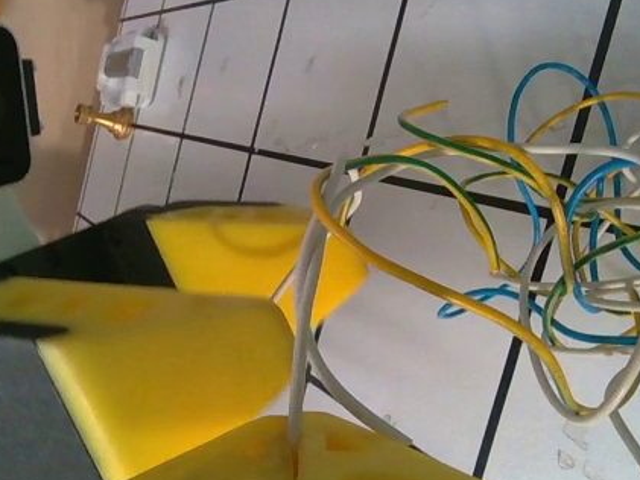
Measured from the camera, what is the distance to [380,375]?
0.833ft

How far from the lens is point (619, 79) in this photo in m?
0.194

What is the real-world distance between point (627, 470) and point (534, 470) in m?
0.029

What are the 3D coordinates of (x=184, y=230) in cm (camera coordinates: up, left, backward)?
(0.3, 3.7, -16.2)

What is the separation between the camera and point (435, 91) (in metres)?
0.252

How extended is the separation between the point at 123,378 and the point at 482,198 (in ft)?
0.549

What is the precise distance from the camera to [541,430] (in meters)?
0.198

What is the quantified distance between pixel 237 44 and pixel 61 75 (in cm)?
33.6

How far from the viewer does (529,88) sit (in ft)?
0.717

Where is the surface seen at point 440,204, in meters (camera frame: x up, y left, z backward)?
(0.014, -0.048, -0.243)

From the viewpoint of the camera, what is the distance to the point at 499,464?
207mm

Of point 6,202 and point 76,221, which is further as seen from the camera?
point 76,221

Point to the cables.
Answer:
(617,252)

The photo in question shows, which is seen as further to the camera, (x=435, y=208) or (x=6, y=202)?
(x=435, y=208)

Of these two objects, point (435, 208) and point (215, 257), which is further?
point (435, 208)

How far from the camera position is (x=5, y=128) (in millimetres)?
146

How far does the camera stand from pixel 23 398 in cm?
9.6

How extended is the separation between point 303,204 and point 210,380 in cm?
21.9
